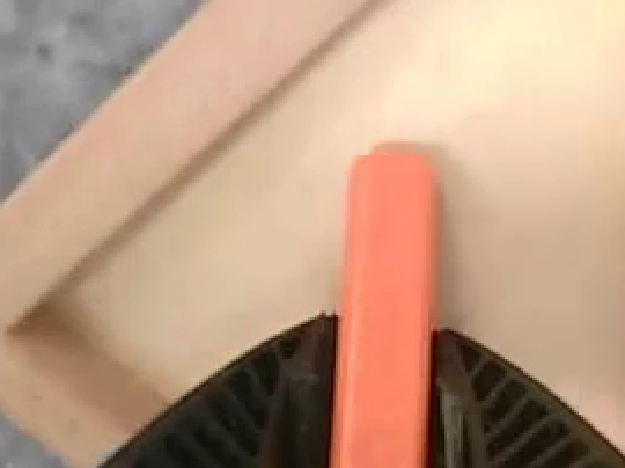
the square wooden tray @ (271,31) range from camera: 105 mm
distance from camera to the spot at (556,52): 107 mm
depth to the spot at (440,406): 113 mm
